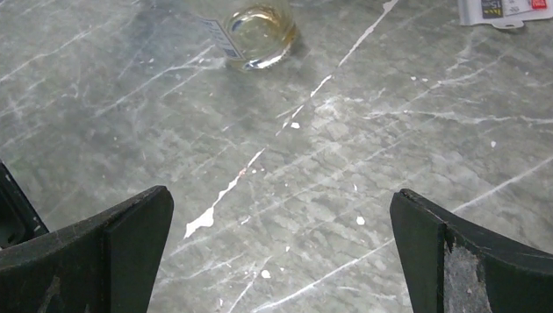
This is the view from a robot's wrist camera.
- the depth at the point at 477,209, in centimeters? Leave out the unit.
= 30.2
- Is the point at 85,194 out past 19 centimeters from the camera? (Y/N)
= Y
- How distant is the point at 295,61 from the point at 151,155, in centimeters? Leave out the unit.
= 18.3
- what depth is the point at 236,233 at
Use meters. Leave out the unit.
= 0.356
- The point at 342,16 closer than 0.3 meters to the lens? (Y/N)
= N
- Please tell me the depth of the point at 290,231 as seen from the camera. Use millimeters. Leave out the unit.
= 342
